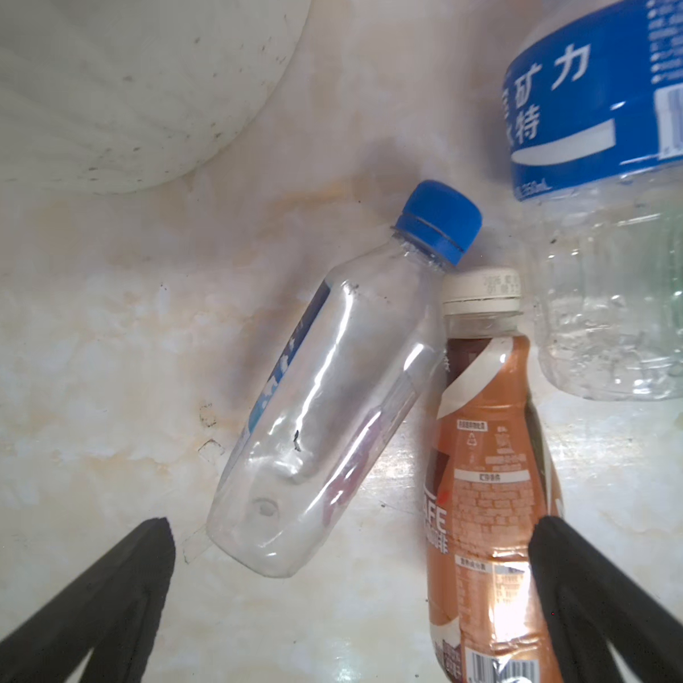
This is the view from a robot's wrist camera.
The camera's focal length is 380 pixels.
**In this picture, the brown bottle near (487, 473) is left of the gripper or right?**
right

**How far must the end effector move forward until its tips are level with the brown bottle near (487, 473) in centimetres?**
~4.8 centimetres

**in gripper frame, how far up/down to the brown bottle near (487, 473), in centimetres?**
down: 2.8 centimetres

